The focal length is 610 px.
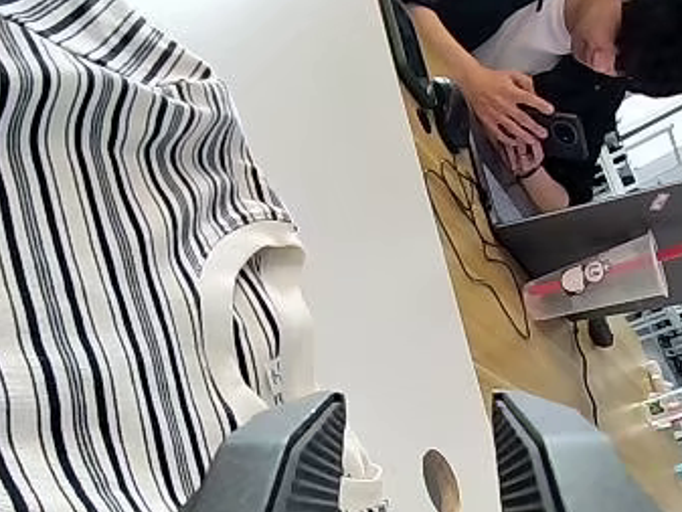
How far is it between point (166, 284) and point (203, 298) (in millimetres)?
17

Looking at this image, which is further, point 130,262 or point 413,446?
point 413,446

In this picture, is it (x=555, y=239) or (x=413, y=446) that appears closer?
(x=413, y=446)

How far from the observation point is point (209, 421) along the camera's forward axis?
242 millimetres

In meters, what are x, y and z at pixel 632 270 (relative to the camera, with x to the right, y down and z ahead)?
(0.346, 0.014, 0.703)

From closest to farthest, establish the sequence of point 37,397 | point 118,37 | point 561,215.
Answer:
point 37,397 → point 118,37 → point 561,215

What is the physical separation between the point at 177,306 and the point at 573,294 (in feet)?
1.975

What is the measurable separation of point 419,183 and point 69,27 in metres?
0.373

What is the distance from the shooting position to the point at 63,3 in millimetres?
296

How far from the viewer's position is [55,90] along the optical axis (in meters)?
0.255

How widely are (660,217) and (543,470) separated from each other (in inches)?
27.83

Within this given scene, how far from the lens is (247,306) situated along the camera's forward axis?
0.952 ft

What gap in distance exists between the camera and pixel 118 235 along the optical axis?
0.252 metres

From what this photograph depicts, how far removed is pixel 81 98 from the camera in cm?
26.4

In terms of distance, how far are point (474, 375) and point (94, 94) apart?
34.1cm

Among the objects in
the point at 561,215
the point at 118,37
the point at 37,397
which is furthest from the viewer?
the point at 561,215

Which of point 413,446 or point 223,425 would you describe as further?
point 413,446

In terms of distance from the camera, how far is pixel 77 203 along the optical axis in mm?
245

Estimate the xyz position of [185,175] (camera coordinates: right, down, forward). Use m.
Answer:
(-0.068, -0.034, 0.299)

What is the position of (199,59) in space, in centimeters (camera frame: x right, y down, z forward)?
(-7.2, -9.9, 36.0)

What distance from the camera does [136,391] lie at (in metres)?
0.224

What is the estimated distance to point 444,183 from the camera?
2.245ft

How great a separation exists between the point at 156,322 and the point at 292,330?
0.261ft
